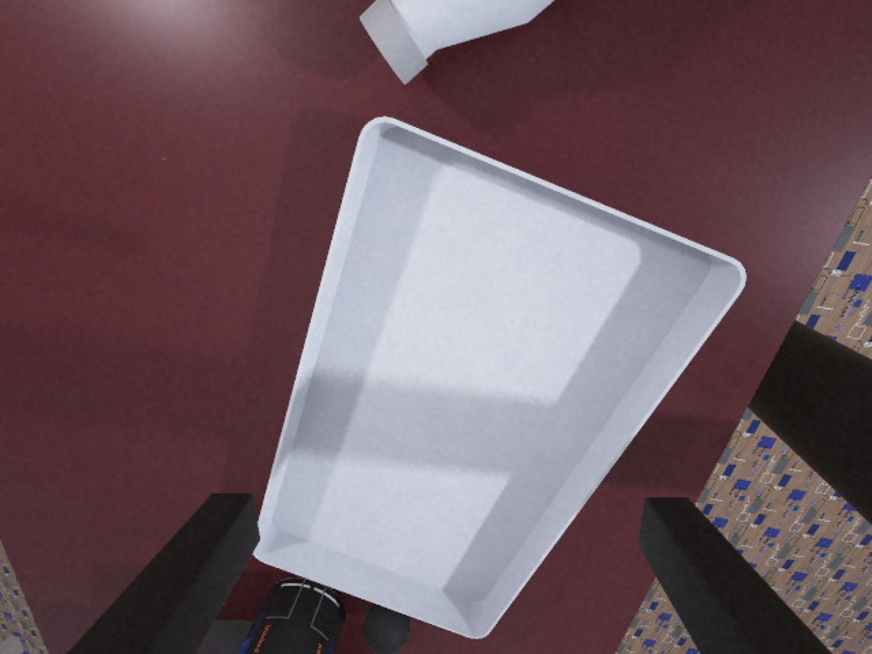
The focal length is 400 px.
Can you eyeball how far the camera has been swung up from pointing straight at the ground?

24 deg

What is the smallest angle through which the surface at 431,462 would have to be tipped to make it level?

0 deg

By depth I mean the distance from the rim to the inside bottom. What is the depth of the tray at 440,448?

1.1 inches

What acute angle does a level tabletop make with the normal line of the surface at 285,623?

0 deg

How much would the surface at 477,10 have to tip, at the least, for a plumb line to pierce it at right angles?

54 deg

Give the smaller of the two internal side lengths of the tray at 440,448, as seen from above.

7.5 inches

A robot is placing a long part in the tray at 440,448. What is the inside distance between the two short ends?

12.7 inches

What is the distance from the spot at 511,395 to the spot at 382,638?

9.2 inches

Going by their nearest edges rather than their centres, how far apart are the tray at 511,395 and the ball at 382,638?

0.7 inches

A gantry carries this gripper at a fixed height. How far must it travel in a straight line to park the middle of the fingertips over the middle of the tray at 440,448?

3.6 inches

